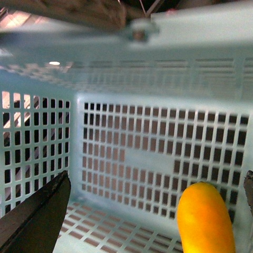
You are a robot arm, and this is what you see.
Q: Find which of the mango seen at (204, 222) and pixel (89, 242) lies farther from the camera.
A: Pixel (89, 242)
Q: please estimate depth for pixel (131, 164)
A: 35.0 centimeters
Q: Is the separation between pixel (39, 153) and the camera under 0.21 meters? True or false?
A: False
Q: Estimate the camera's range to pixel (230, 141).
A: 27.6 centimeters
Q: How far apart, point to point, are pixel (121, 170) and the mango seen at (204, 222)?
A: 16.5 centimeters
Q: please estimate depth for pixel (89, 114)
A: 38.1 centimeters
